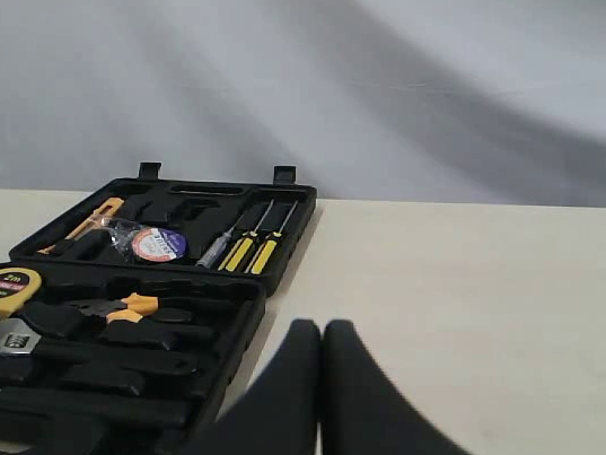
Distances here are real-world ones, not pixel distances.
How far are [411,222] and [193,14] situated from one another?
538 millimetres

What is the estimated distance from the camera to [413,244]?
588 mm

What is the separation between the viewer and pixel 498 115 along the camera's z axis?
0.867 metres

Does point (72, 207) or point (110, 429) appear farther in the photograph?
point (72, 207)

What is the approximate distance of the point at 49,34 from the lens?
3.178ft

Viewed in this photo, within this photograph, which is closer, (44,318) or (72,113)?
(44,318)

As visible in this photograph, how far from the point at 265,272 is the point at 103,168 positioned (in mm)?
666

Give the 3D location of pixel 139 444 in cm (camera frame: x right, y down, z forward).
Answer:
(-10.1, 13.4, 34.9)

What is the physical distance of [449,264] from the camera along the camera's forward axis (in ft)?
1.795

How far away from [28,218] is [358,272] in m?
0.425

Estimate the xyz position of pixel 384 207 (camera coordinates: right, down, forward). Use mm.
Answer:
(99, -25, 674)

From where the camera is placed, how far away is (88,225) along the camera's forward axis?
624 millimetres

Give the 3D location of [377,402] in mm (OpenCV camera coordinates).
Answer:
(11, 26, 83)

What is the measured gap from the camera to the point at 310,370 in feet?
0.303

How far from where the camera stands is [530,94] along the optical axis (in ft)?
2.759

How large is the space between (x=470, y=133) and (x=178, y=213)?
19.57 inches

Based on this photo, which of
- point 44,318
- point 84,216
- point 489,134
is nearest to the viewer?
point 44,318

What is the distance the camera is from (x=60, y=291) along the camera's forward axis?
496 millimetres

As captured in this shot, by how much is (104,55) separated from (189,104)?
16.5 centimetres

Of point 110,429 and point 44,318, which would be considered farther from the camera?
point 44,318

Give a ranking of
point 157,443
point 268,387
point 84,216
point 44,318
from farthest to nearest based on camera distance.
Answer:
point 84,216 > point 44,318 > point 157,443 > point 268,387

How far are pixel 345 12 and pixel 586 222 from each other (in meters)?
0.479

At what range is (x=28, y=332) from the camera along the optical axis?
44.1 cm
